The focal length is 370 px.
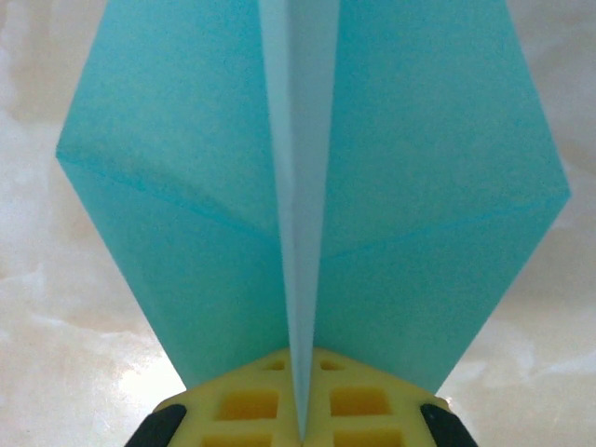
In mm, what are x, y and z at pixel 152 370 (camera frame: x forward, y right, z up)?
(103, -41, -41)

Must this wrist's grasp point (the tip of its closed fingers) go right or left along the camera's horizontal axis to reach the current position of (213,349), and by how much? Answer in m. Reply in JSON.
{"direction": "left", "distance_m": 0.020}

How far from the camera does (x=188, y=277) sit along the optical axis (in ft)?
0.243

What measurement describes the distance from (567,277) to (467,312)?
3.3cm

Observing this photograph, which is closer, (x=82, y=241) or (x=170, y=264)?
(x=170, y=264)

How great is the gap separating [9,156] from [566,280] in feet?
0.478

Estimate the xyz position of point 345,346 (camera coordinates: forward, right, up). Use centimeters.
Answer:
(8.3, 1.1, -2.7)

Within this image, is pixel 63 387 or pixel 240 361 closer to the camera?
pixel 240 361

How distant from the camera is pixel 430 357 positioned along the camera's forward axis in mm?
88

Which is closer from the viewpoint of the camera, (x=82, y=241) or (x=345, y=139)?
(x=345, y=139)

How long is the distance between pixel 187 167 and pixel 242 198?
0.012 metres

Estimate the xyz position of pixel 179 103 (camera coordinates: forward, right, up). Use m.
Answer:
(0.069, -0.022, 0.023)

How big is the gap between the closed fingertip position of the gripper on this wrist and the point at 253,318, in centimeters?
2.4

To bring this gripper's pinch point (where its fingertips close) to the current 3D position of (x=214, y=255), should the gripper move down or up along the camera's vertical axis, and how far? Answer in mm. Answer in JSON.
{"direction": "up", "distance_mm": 30}

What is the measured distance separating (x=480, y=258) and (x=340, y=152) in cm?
3.6

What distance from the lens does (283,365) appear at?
0.264ft

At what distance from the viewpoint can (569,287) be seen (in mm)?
93

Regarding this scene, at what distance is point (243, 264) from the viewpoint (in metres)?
0.071

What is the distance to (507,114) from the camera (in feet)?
0.242

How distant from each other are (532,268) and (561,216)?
0.57 inches

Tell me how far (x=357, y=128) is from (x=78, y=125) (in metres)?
0.052

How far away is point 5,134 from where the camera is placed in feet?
0.298

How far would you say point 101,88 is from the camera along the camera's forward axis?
0.070 m

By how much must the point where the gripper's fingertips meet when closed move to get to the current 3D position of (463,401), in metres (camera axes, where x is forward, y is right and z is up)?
(0.008, 0.046, -0.014)

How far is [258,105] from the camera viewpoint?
2.70 inches
